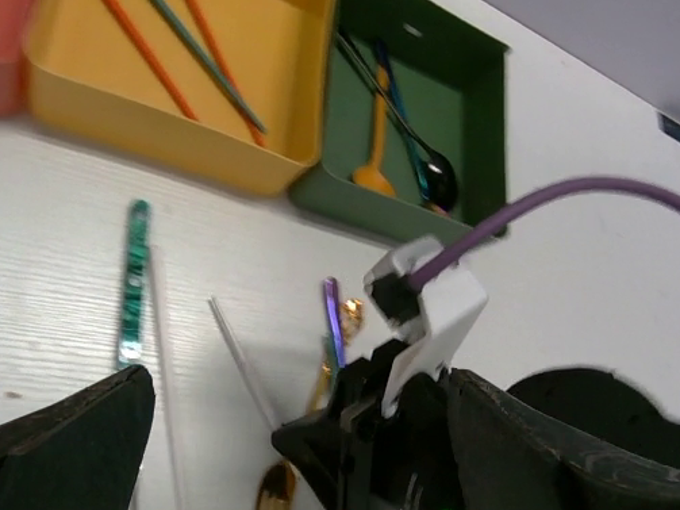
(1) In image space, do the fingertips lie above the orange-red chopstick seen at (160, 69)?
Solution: No.
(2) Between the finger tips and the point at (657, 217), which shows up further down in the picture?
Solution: The finger tips are further down in the picture.
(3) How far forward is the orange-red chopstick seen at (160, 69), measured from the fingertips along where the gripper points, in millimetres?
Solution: Estimated 296mm.
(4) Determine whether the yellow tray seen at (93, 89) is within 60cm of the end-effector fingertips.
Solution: yes
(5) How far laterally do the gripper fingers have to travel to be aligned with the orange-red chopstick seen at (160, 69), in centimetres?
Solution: Best guess: 11.0cm to the left.
